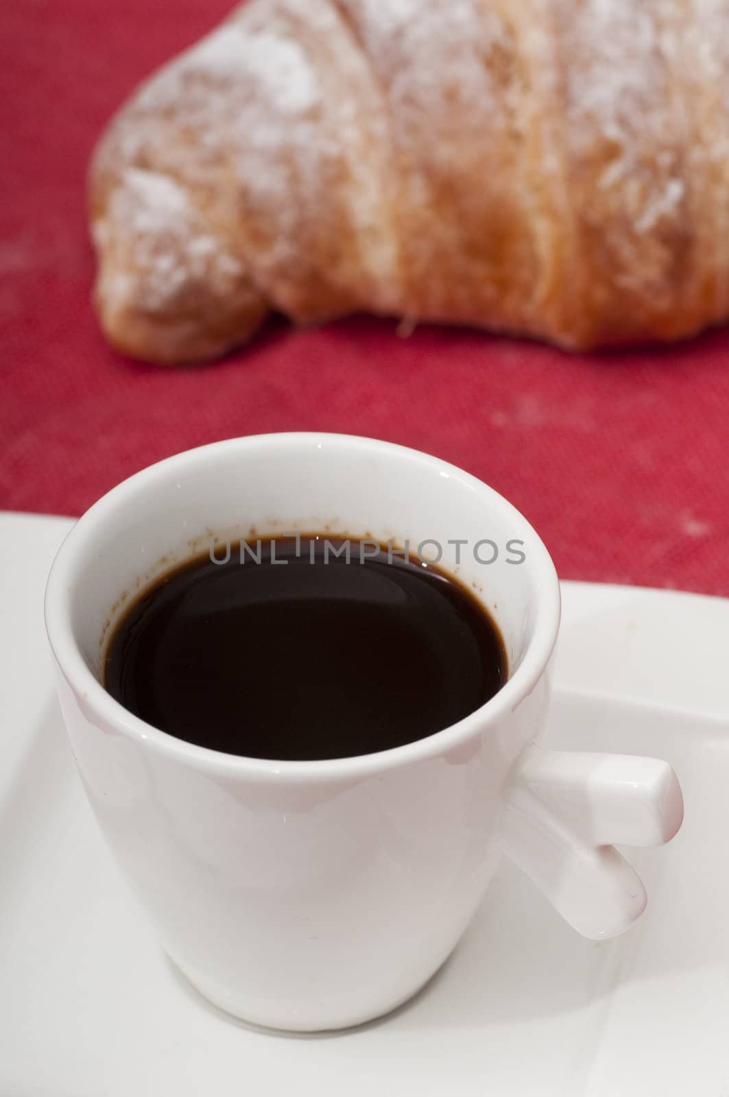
Query: camera to the black coffee distance pls
Result: about 10.7 inches
Query: How far away does the white coffee cup sit from the point where this was shot?
Result: about 9.2 inches
Query: Which is farther from the spot the photo was taken from, the cup handle or the point at x=321, y=467?
Result: the point at x=321, y=467
Query: How far is the cup's base near x=297, y=1016 away from the cup rim near x=259, y=765?
Result: about 1.9 inches
Query: Is the point at x=681, y=677 nearer to the point the photo was taken from than the cup rim? Answer yes or no.
Result: no
Query: What's the distance from my viewpoint to the cup's base?
Result: about 10.1 inches
Query: What distance separates the point at x=229, y=903 from the camera?
Result: about 9.6 inches
Query: Estimate the distance from the camera to the point at x=142, y=799.
Result: about 9.4 inches
